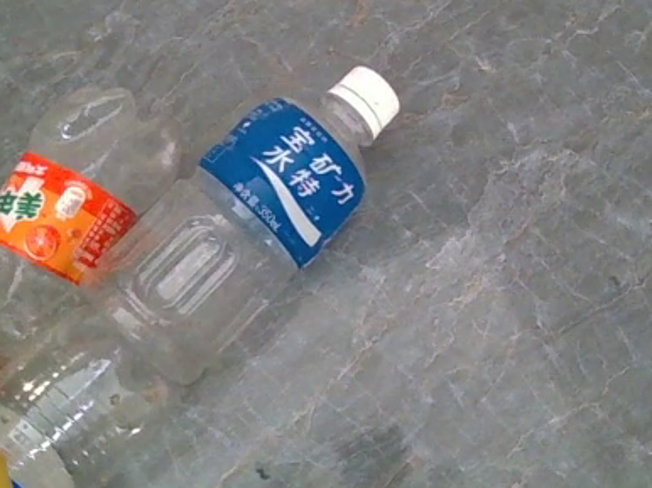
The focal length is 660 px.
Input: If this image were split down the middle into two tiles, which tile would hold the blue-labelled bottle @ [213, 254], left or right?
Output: left
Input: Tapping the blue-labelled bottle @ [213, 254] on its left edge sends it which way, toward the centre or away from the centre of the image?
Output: toward the centre
